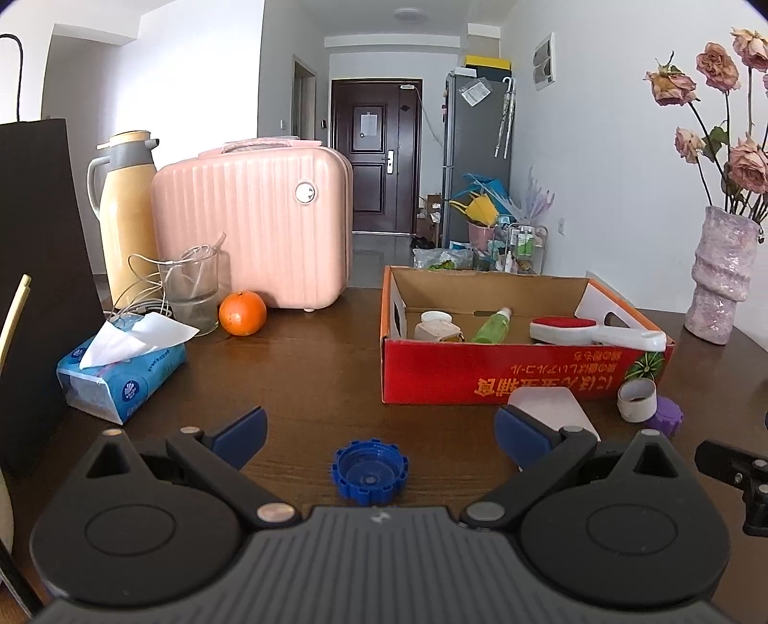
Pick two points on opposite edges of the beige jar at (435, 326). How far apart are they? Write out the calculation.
True size: about 5.1 cm
Endpoints: (415, 326), (458, 326)
Size in pixels = 458 - 415 = 43 px
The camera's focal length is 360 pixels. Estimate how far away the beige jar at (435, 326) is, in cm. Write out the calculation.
Distance from the camera = focal length * true size / size in pixels = 360 * 5.1 / 43 = 42.7 cm
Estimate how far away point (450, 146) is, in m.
2.722
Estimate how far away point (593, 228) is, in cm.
136.8
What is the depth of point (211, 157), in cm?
43.0
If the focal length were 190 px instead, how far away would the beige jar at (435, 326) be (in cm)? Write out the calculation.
Distance from the camera = focal length * true size / size in pixels = 190 * 5.1 / 43 = 22.5 cm
